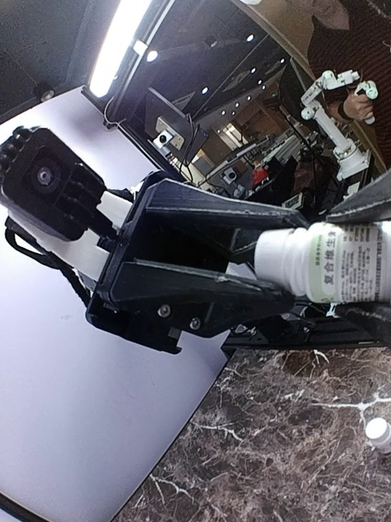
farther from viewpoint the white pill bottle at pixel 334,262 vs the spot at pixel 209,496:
The spot at pixel 209,496.
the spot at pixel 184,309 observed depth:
14.5 cm.
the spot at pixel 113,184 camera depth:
74.8 cm.
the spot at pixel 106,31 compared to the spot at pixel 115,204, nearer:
The spot at pixel 115,204.
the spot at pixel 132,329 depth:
15.9 cm.
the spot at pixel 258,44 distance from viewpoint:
373.1 cm.
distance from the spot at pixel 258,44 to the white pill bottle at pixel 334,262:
542.7 cm.
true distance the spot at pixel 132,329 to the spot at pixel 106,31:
68.3 cm.
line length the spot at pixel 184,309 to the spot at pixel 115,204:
7.4 cm.
